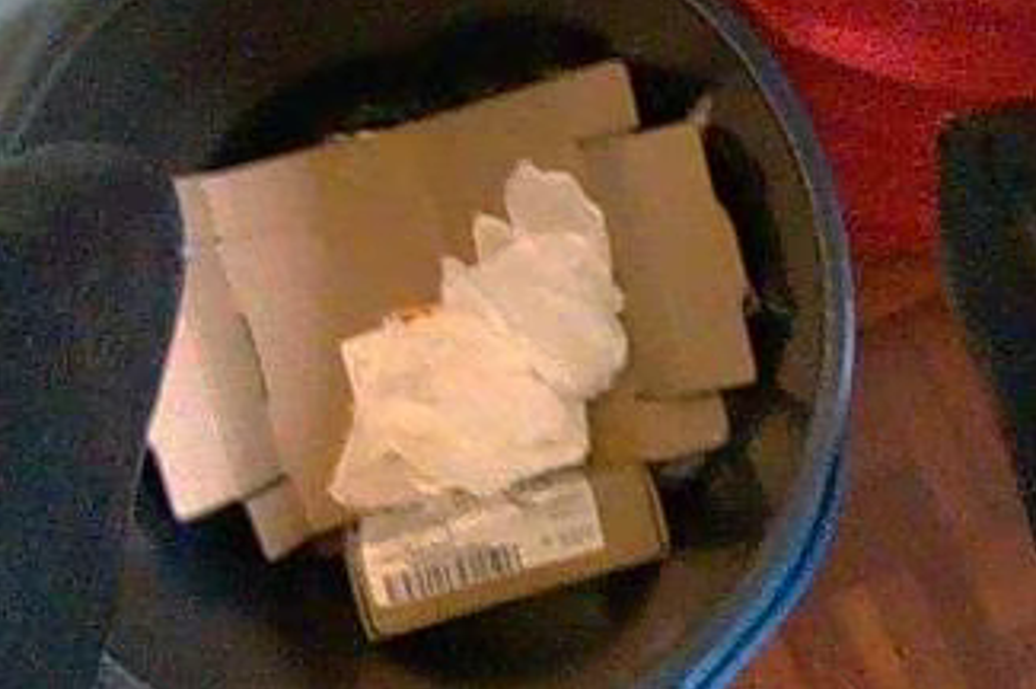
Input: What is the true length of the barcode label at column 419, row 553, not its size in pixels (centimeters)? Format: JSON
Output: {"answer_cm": 9.6}
